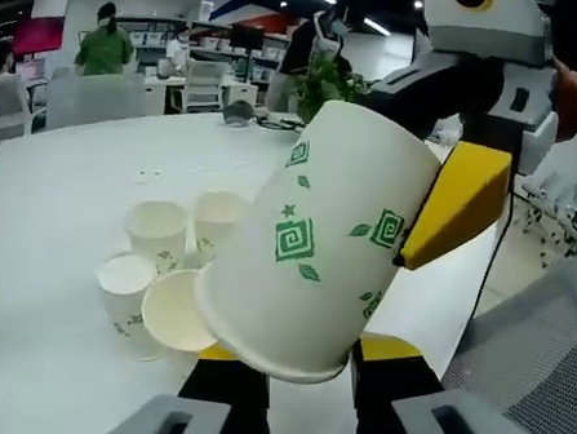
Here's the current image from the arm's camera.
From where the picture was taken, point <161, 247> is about 9.7 in away.
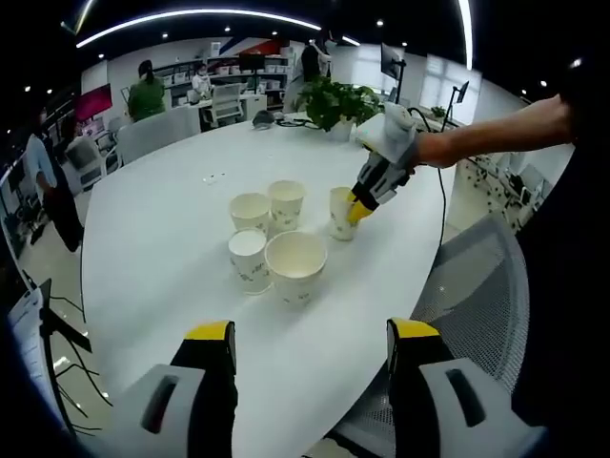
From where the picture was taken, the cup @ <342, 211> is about 13.9 in away.
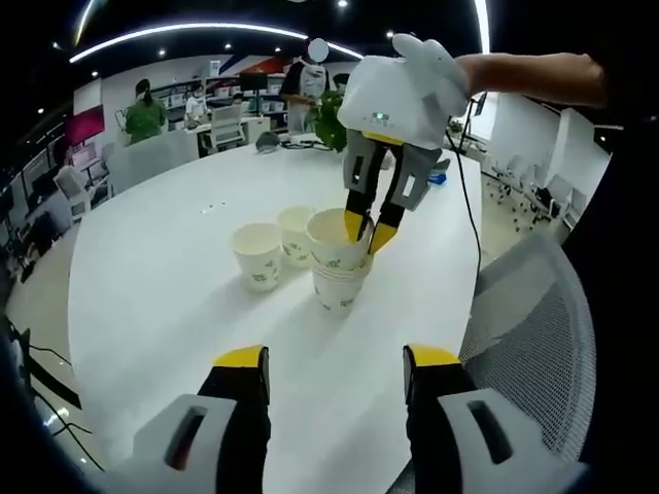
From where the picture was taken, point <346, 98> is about 4.4 in away.
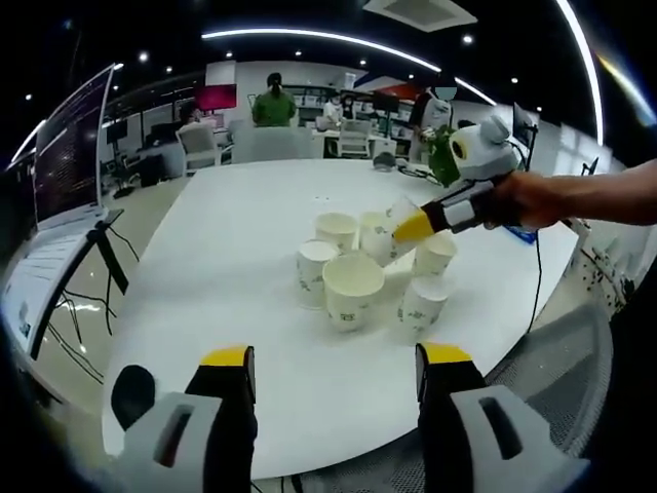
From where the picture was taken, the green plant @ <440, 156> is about 29.7 in away.
